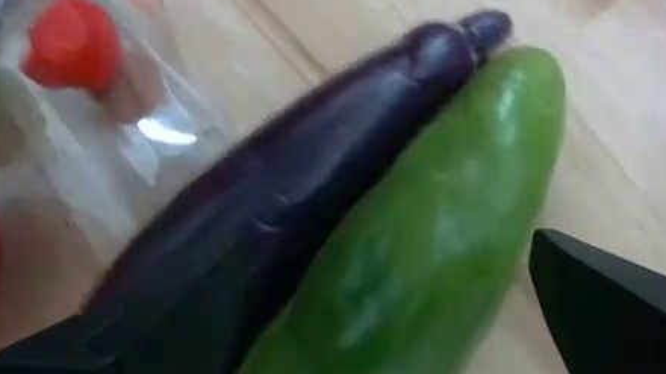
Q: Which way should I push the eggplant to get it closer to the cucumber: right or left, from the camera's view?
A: right
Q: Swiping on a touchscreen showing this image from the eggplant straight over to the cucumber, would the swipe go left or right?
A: right
